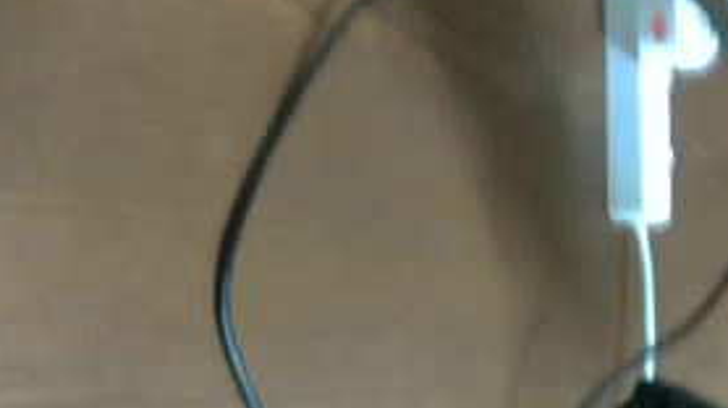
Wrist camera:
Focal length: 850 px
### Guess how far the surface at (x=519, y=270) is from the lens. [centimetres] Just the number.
49.2

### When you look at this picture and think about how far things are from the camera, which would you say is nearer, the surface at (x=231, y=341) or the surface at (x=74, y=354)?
surface at (x=74, y=354)

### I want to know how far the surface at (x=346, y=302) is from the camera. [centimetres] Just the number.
35.9

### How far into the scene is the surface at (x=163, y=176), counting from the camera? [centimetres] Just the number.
27.5

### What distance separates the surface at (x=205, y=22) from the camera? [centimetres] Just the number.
28.9

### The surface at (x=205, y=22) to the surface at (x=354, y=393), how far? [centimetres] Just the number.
16.7

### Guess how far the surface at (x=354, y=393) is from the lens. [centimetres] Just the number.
36.3

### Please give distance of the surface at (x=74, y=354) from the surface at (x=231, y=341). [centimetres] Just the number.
6.7

